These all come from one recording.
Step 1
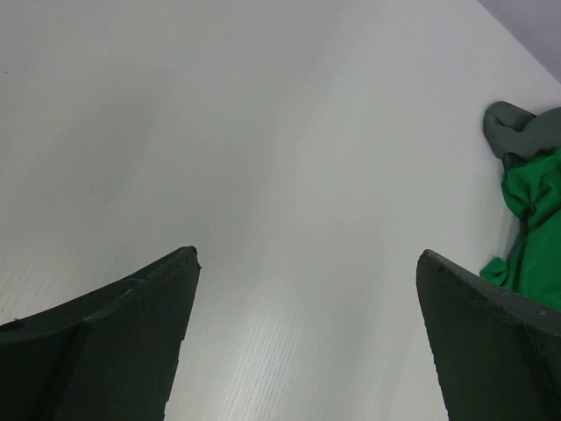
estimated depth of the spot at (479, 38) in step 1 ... 0.530 m.
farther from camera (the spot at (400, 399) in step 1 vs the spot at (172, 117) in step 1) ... The spot at (400, 399) in step 1.
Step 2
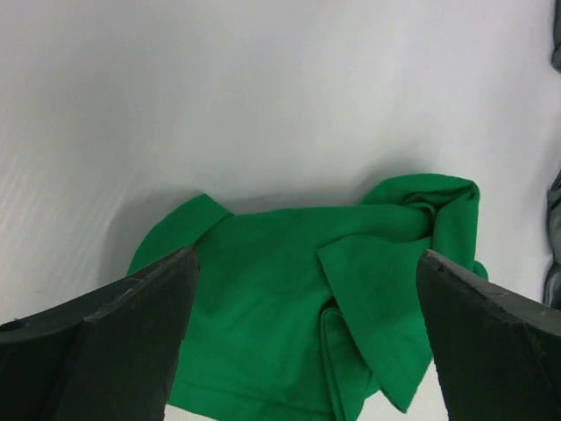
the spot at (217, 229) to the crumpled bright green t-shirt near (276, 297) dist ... 0.059 m.
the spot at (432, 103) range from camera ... 0.342 m.
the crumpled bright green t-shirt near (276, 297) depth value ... 0.248 m.
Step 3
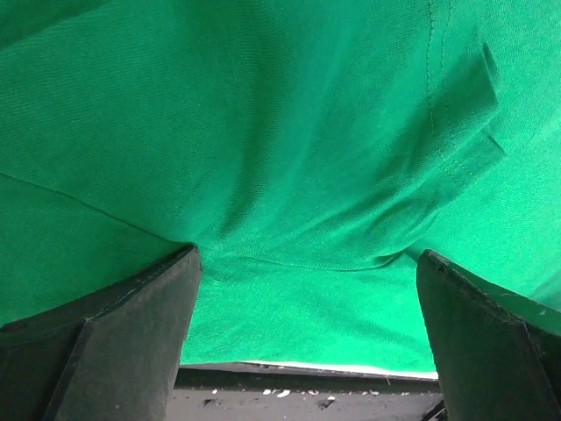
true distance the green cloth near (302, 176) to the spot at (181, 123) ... 0.053 m.
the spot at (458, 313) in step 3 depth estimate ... 0.103 m.
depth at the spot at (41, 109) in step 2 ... 0.229 m.
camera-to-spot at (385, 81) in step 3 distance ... 0.139 m.
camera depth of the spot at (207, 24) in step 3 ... 0.104 m.
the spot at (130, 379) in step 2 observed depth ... 0.098 m.
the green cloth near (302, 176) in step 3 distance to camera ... 0.151 m.
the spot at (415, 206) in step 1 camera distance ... 0.442 m.
